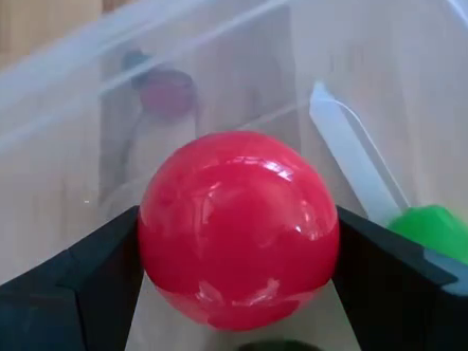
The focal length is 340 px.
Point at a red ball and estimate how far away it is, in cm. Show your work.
Pixel: (237, 228)
Endpoints: (176, 151), (296, 307)
Size in the image = sqrt((296 - 176)^2 + (307 - 151)^2) = 197 px
True size: about 4.7 cm
Distance = focal length * true size / size in the image = 340 * 4.7 / 197 = 8.1 cm
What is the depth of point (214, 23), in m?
0.157
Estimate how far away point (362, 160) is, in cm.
13.9
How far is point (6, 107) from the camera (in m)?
0.166
